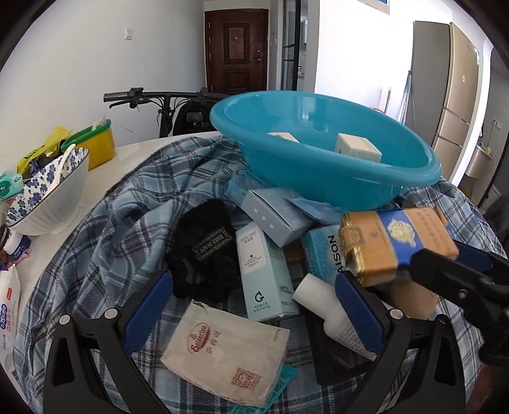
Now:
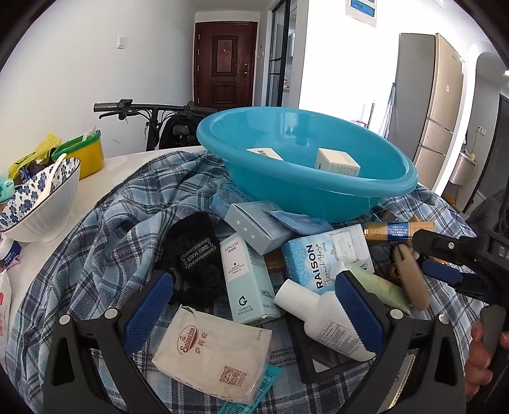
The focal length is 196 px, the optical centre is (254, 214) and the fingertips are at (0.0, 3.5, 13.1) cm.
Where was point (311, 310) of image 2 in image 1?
[331, 308]
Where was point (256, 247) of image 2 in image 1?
[275, 238]
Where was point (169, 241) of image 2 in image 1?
[180, 230]
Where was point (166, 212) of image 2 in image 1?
[178, 200]
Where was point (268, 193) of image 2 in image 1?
[287, 179]
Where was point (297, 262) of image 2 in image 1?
[318, 253]
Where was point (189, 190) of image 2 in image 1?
[203, 177]
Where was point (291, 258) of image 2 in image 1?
[312, 249]
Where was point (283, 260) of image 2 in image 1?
[303, 252]
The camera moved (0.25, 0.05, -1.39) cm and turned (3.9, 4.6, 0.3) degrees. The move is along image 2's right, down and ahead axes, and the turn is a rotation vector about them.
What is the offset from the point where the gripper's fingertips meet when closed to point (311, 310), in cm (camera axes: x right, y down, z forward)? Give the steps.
In image 1: (331, 308)
Lens distortion: large, but it mostly cancels out here
With the camera's turn undone = (331, 308) rotated by (-3.9, -4.6, -0.3) degrees = (316, 322)
Parallax in y = 322 - 310 = 12 px
Pixels from centre = 322 - 214 = 108 px
Depth = (focal length × move down - pixels from centre × move ahead) / parallax = (196 × 0.05 - 108 × (-1.39)) / 12 = (9.8 - (-150.12)) / 12 = 159.92 / 12 = 13.3 cm
Right of the camera ≈ 4.4 cm
Down from the camera ≈ 7.3 cm
From the fingertips = (right, down, depth) - fingertips = (4.4, 7.3, 13.3) - (0.0, 3.5, 13.1) = (4.4, 3.8, 0.2) cm
Between the fingers? no
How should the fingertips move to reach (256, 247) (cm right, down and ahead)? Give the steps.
In image 1: (275, 238)
Lens distortion: small
With the camera's turn undone = (275, 238) rotated by (-3.9, -4.6, -0.3) degrees = (259, 251)
Parallax in y = 251 - 247 = 4 px, too small to triangulate
Depth by eye ≈ 15.7 cm
Right of the camera = (x - centre x) × depth / focal length = (256 - 254) × 15.7 / 196 = 0.2 cm
Down from the camera = (y - centre y) × depth / focal length = (247 - 214) × 15.7 / 196 = 2.6 cm
From the fingertips = (right, down, depth) - fingertips = (0.2, 2.6, 15.7) - (0.0, 3.5, 13.1) = (0.2, -0.9, 2.6) cm
Between the fingers? no
